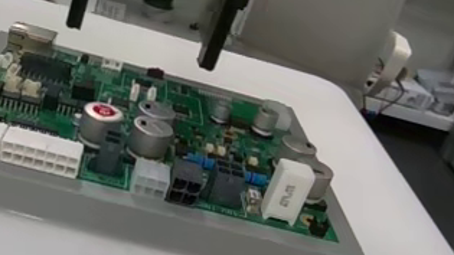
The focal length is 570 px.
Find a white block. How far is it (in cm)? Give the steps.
Pixel: (288, 190)
Edges: (276, 218), (299, 164)
Size in the image = sqrt((299 - 276)^2 + (218 - 164)^2) = 59 px
True size ≈ 2.4 cm
Depth = focal length * true size / size in the image = 570 * 2.4 / 59 = 23.2 cm
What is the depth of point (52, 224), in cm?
23.5
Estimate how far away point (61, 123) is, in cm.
27.1
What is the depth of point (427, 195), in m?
2.42
